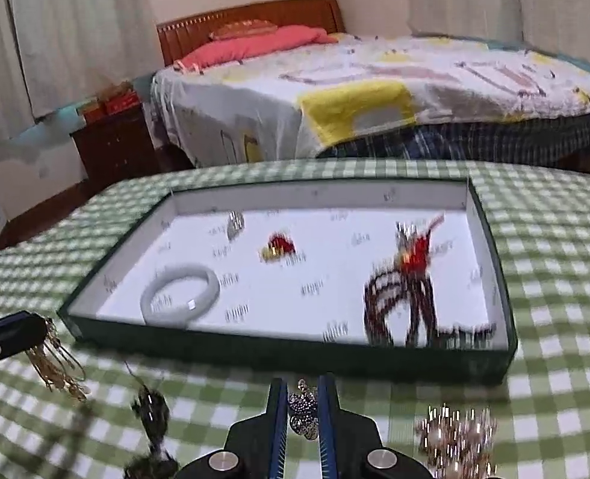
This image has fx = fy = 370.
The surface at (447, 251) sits 28.8 cm from the camera.
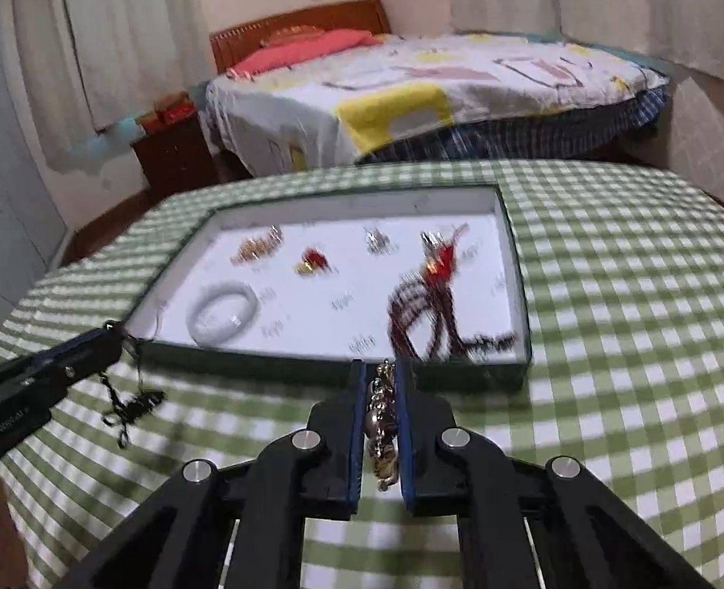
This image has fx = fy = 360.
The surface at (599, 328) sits 21.1 cm from the camera.
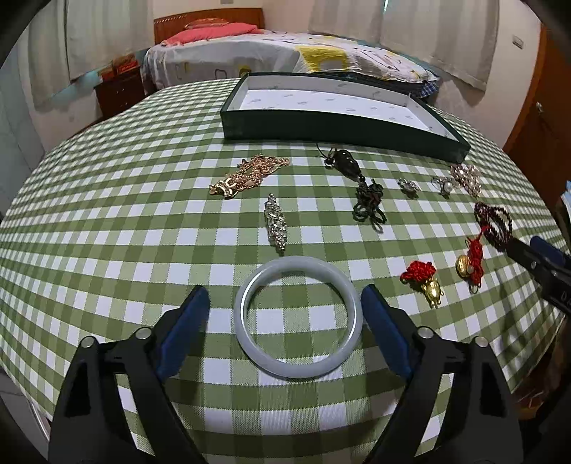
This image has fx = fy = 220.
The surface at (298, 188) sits 17.7 cm from the camera.
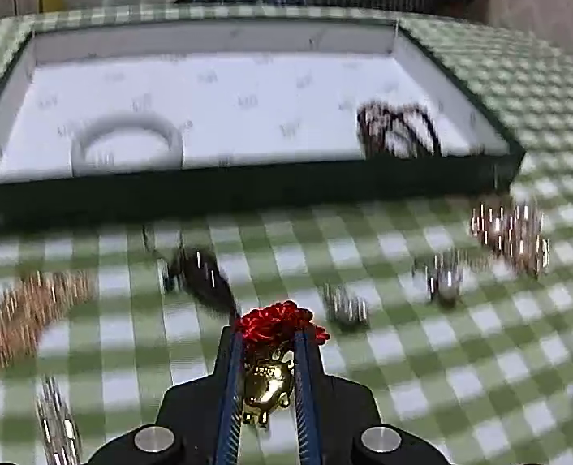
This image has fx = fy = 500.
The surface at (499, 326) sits 23.1 cm from the camera.
